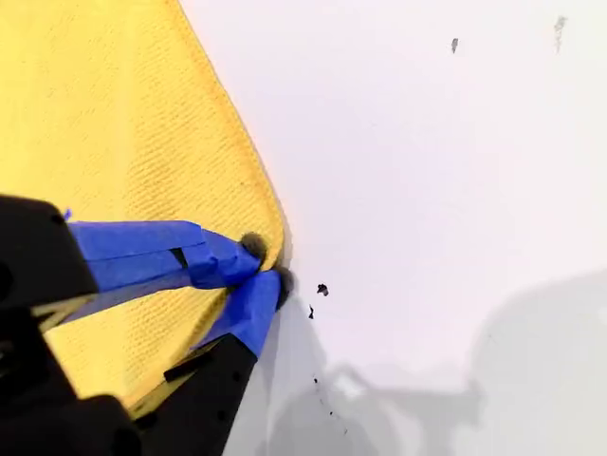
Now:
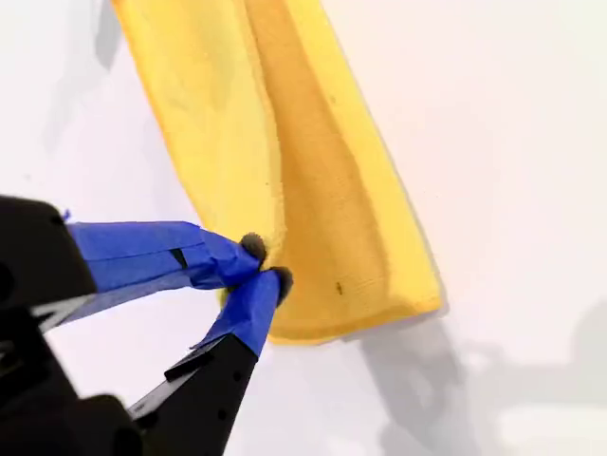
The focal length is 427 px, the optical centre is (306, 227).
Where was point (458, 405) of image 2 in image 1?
out of view
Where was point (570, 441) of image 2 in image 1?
out of view
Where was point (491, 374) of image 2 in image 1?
out of view
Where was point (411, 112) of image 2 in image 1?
out of view
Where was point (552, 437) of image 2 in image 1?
out of view
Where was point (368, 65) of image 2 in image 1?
out of view
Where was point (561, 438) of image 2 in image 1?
out of view
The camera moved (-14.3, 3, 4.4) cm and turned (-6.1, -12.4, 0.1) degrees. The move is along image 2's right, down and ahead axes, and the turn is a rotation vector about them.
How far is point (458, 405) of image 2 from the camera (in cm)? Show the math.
In image 1: out of view, so can't triangulate
Estimated depth ≈ 18.3 cm
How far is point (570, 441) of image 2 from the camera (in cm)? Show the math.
In image 1: out of view, so can't triangulate
Estimated depth ≈ 16.2 cm
